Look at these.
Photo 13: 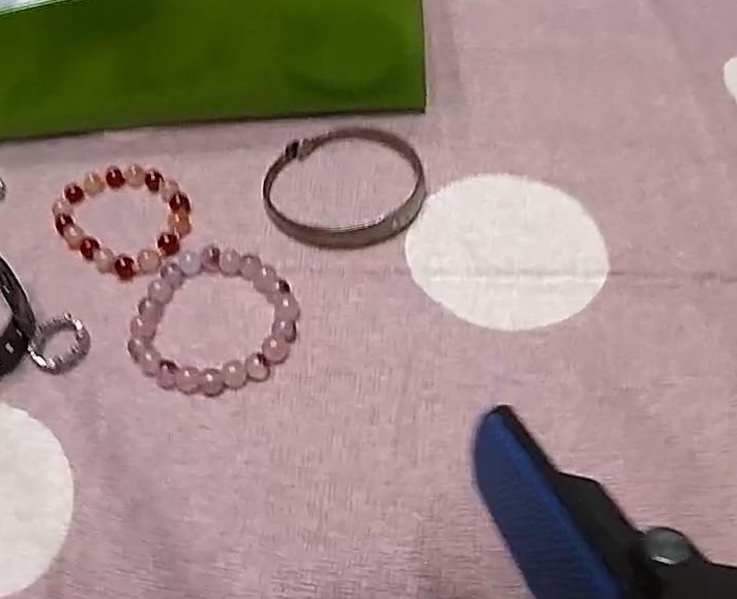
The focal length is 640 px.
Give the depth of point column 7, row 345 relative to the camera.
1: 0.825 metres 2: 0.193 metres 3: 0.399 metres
2
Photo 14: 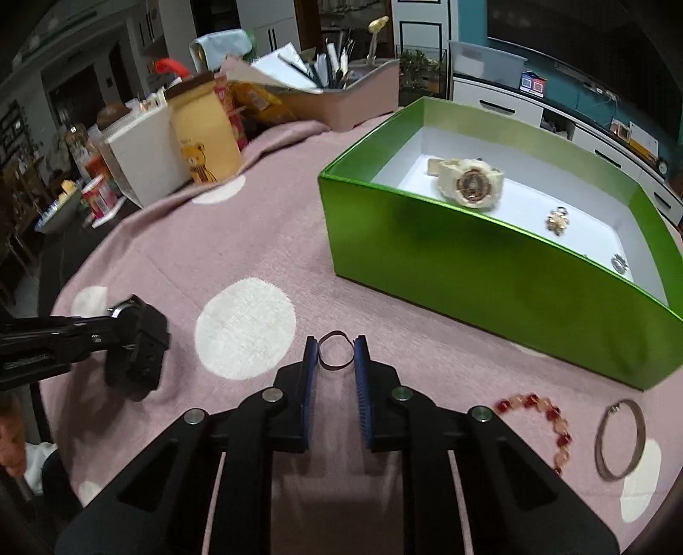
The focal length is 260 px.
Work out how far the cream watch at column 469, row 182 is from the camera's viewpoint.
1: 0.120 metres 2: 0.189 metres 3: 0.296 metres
2
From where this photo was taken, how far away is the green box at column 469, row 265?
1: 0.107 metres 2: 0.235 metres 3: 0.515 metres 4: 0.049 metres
1
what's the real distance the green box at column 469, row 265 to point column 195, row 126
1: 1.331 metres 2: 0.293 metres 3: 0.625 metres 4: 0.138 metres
2
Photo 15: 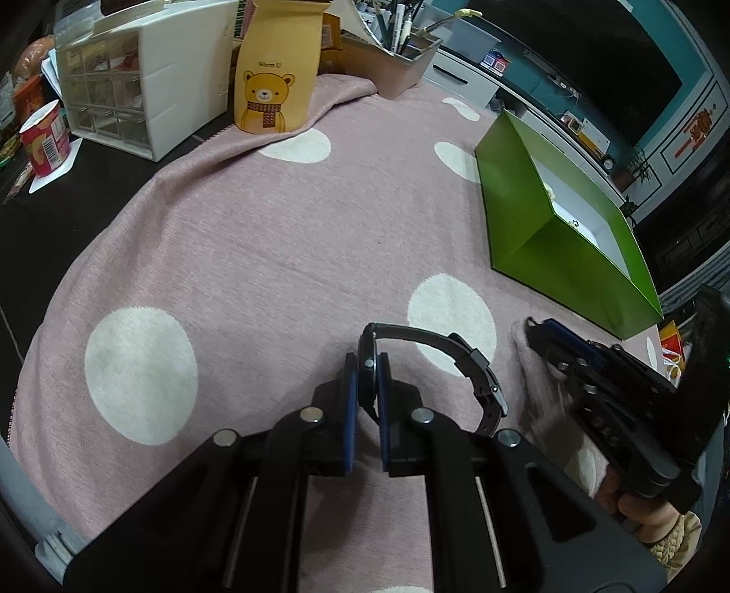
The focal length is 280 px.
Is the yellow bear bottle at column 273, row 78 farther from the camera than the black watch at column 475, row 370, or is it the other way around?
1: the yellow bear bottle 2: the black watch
1
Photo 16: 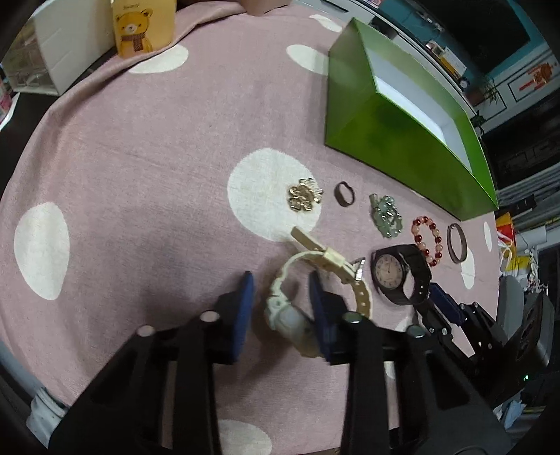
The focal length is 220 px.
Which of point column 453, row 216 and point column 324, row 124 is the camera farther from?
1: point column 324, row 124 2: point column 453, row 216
2
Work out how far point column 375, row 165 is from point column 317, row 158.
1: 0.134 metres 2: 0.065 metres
2
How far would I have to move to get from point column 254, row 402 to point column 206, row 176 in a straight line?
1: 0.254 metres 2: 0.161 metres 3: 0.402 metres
2
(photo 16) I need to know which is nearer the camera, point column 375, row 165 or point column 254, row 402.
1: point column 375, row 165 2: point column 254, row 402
2
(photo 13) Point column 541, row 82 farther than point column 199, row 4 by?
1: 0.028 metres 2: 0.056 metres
2
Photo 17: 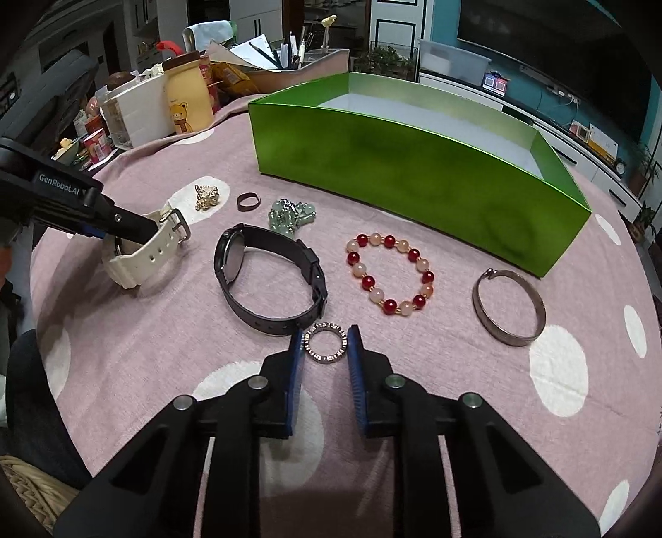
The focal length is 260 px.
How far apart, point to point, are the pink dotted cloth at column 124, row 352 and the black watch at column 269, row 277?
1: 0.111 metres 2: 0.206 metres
1
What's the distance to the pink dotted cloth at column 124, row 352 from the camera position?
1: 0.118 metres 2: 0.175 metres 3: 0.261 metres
1
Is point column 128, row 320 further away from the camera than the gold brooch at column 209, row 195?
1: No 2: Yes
1
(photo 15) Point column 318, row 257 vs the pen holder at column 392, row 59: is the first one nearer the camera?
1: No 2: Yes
2
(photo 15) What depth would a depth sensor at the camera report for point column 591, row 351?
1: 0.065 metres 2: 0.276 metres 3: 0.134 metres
3
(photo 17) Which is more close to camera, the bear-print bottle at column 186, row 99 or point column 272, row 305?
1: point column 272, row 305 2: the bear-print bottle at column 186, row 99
1
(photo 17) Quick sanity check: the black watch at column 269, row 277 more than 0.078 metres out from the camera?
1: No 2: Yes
2
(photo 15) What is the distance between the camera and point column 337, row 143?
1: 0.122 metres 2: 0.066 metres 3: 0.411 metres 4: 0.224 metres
4
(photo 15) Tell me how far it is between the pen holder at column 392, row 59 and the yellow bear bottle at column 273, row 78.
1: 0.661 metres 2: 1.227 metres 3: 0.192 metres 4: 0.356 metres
3
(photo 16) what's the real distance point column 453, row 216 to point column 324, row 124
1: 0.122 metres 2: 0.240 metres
2
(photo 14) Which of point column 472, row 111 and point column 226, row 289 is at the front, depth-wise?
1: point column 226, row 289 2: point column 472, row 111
1
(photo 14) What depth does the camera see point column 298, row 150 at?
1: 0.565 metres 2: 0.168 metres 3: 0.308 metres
3
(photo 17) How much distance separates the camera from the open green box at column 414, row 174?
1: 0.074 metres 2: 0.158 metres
2
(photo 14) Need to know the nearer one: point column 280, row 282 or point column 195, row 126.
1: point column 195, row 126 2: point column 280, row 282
2
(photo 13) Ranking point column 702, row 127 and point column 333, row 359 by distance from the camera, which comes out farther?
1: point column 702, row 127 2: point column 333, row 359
1
